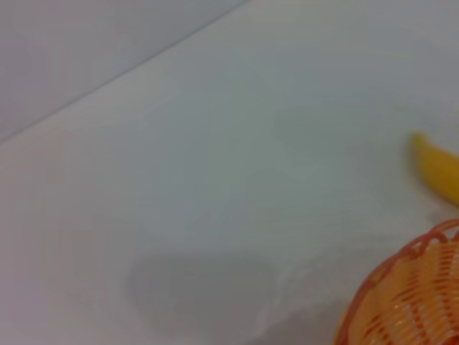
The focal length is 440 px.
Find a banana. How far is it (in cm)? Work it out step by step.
Pixel: (437, 169)
Edge pixels: (426, 185), (447, 151)
Span in pixels = √((447 - 426)² + (185 - 151)²) = 40 px
Physical span ≈ 3.8 cm
Distance = focal length · physical span / span in pixels = 440 · 3.8 / 40 = 41.8 cm
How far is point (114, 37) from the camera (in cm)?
44.0
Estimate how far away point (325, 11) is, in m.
0.630
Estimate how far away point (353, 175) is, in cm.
41.6
